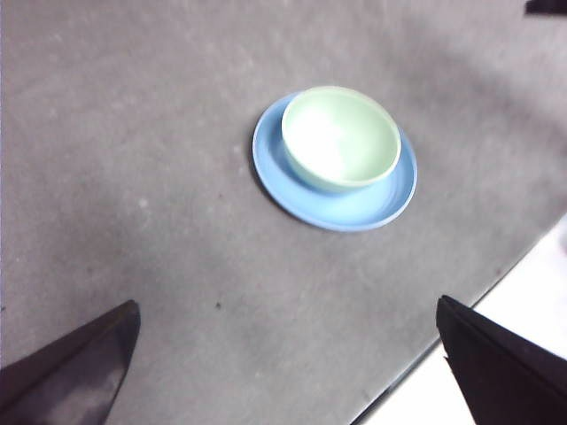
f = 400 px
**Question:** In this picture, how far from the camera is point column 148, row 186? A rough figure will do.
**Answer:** 432 mm

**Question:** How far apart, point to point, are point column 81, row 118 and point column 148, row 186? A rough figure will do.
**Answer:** 119 mm

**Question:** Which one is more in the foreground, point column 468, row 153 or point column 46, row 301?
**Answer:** point column 46, row 301

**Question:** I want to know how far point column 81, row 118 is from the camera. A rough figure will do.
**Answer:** 460 mm

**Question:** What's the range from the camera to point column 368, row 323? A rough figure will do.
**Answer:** 405 mm

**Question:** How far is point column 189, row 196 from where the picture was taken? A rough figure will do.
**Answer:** 436 mm

